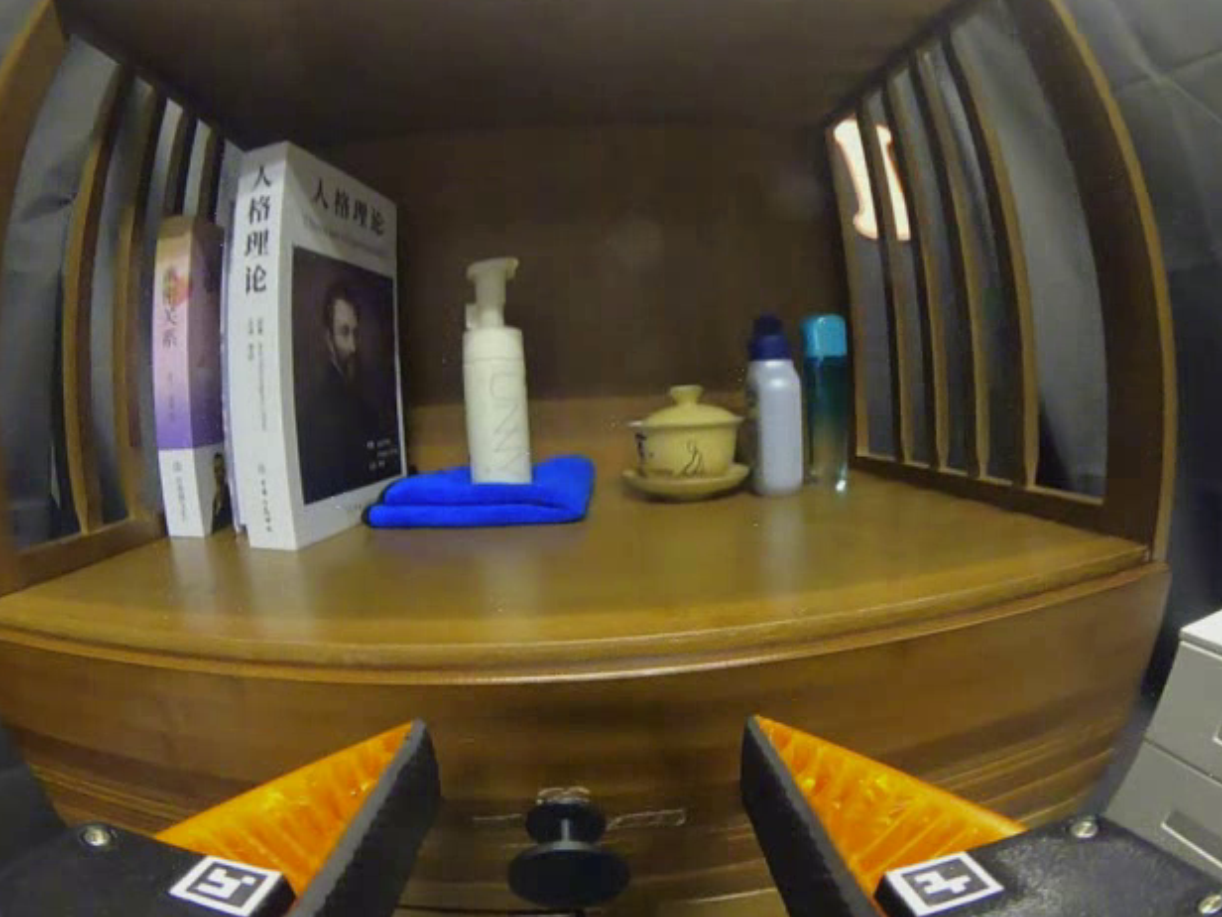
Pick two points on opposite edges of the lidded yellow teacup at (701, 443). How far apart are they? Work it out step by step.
Real size ≈ 8.1 cm
Edges: (635, 443), (738, 443)
Size in pixels = 738 - 635 = 103 px
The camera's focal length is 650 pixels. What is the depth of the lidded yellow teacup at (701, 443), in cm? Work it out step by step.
Distance = focal length · real size / size in pixels = 650 · 8.1 / 103 = 51.1 cm
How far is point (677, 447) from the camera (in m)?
0.500
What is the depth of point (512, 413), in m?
0.543
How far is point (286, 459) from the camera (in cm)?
38.2
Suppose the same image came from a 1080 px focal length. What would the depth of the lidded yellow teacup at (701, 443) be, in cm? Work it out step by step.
Distance = focal length · real size / size in pixels = 1080 · 8.1 / 103 = 84.9 cm
